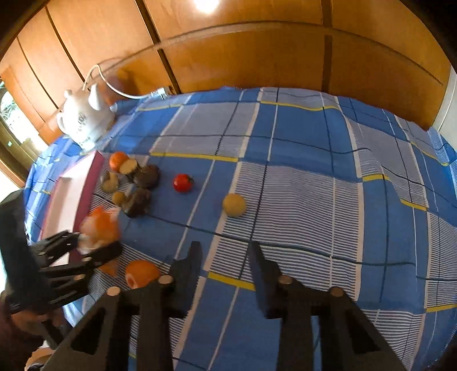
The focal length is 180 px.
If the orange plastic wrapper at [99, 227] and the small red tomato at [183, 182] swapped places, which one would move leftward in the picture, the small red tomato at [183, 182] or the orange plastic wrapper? the small red tomato
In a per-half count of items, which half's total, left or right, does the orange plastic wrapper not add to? right
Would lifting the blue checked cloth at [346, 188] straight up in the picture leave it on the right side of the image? yes
